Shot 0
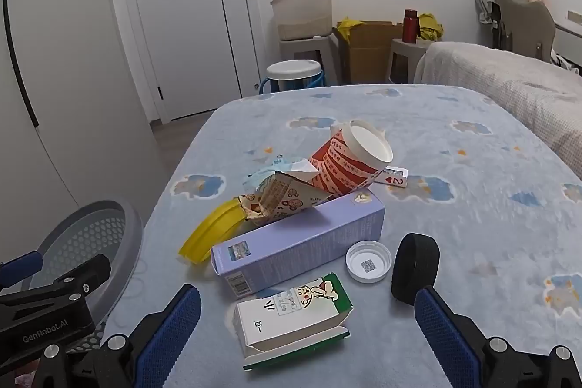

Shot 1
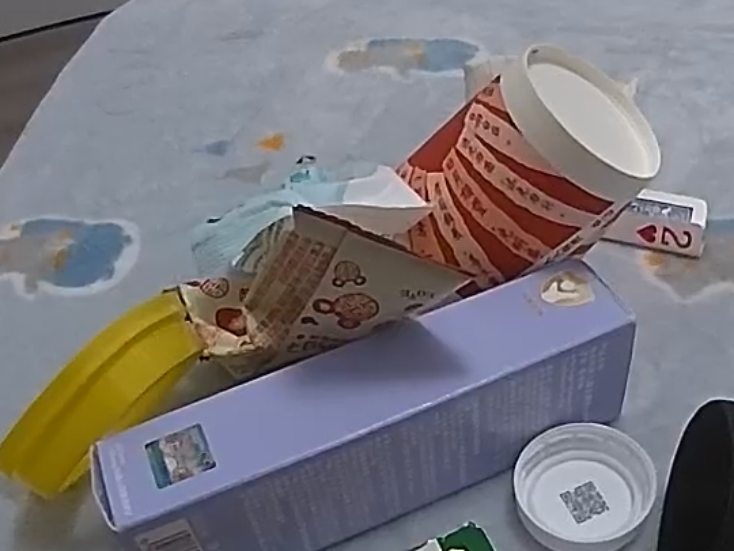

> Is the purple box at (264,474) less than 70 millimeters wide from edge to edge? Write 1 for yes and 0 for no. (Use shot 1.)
1
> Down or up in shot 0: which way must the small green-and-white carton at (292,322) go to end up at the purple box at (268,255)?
up
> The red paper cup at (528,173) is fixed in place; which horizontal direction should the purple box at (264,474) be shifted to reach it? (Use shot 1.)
right
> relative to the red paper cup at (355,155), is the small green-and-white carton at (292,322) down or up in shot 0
down
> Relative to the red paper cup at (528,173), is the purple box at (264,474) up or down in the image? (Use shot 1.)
down
